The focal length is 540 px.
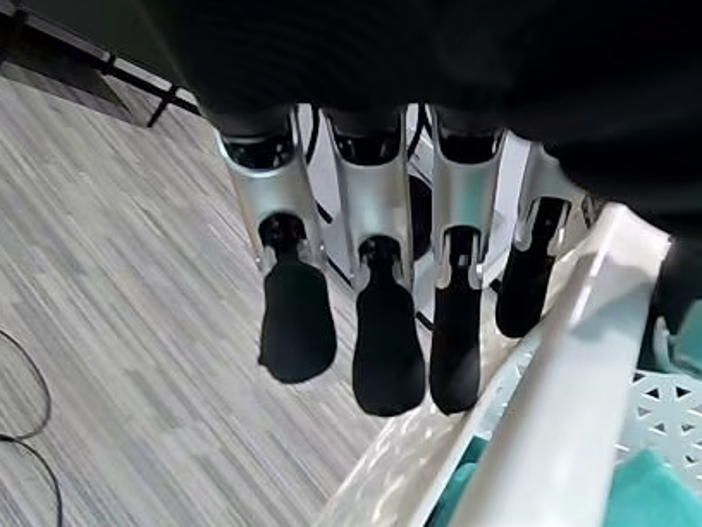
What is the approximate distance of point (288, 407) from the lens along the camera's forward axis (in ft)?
4.640

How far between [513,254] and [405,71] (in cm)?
5.7

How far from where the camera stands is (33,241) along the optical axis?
1.306m

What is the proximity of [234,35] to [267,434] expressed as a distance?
4.237 feet

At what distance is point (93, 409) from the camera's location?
1028 millimetres

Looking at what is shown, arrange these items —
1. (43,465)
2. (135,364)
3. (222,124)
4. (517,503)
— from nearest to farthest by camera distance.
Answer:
(517,503)
(222,124)
(43,465)
(135,364)

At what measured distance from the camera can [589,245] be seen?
0.114m

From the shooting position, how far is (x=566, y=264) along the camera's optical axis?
0.117 m

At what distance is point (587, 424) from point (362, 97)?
0.058 m

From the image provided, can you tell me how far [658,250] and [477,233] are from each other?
0.043 meters

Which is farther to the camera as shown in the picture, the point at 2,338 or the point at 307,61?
the point at 2,338

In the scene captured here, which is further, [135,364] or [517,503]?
[135,364]

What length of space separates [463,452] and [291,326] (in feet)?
0.149

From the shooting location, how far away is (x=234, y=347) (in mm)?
1478

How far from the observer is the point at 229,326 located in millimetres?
1546

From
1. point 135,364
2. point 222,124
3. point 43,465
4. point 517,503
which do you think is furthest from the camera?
point 135,364

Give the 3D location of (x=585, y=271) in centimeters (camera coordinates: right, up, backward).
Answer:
(4.9, -0.1, -10.8)

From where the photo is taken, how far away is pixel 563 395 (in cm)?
8.0

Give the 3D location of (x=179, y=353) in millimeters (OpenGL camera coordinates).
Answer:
(-390, -214, -1309)

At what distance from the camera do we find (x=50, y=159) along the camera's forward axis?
1635 millimetres

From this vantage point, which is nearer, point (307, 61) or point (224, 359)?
point (307, 61)

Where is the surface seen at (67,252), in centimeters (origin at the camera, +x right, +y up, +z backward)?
(-63.4, 1.7, -135.7)

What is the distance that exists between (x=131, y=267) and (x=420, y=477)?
146.7 centimetres
